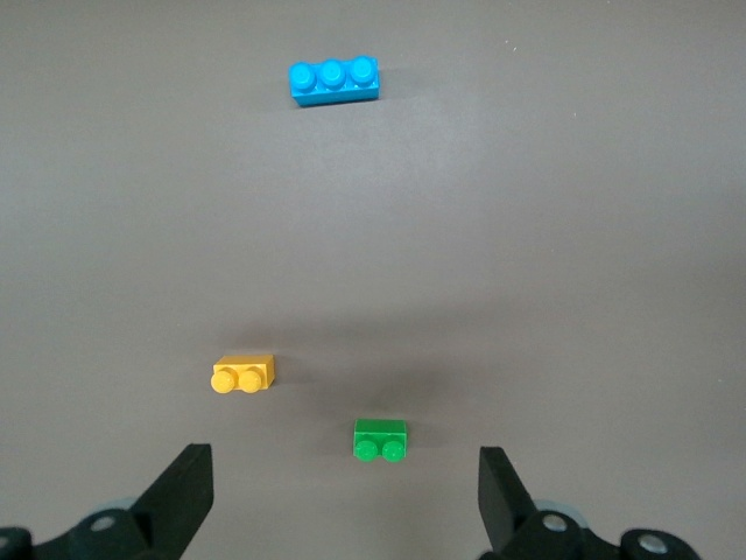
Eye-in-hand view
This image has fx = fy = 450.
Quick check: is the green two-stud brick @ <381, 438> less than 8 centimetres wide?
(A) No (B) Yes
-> (B)
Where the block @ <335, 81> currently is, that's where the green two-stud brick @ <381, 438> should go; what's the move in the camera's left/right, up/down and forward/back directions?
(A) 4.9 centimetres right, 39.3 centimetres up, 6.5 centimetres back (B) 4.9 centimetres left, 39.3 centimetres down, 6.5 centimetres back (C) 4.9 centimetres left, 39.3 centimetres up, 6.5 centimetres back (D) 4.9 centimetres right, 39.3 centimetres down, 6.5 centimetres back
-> (C)
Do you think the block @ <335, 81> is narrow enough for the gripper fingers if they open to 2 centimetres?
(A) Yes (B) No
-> (B)
